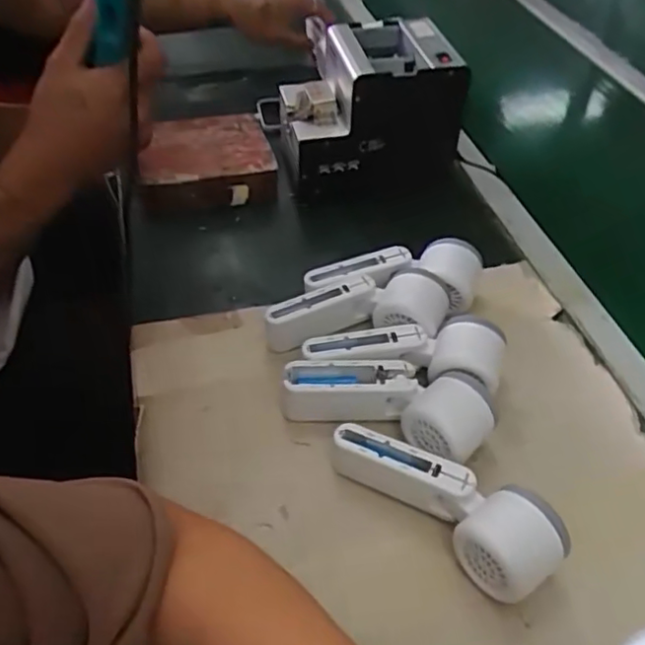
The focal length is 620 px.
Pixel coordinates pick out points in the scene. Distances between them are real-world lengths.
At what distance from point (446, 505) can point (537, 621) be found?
0.303 feet

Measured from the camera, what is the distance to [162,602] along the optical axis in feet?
1.062

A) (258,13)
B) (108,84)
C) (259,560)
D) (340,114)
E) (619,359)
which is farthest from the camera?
(258,13)

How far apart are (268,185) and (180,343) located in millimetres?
210

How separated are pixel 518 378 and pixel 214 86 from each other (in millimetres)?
542

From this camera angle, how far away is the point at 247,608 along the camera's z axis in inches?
12.72

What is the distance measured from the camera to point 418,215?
659mm

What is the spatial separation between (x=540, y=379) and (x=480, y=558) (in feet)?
0.610

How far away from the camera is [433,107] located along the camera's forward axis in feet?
1.991

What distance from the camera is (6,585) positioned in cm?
26.3

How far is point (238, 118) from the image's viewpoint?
701 millimetres

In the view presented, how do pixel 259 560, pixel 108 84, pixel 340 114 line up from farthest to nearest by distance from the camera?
pixel 340 114 > pixel 108 84 > pixel 259 560

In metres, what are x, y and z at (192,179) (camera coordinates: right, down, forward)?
(-0.134, -0.147, 0.635)

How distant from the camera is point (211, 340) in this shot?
542 mm

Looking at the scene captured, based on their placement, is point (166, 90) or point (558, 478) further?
point (166, 90)

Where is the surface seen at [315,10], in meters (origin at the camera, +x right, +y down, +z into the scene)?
(-0.010, -0.419, 0.825)

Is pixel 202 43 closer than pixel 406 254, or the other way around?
pixel 406 254

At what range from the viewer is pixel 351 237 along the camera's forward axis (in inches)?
27.12

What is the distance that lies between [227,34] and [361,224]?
33.4 centimetres

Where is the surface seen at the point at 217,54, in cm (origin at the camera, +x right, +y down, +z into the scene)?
(-14.1, -36.0, 82.8)

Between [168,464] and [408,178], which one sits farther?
[408,178]

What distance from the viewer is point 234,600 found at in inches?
12.77

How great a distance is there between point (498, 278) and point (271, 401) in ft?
0.854
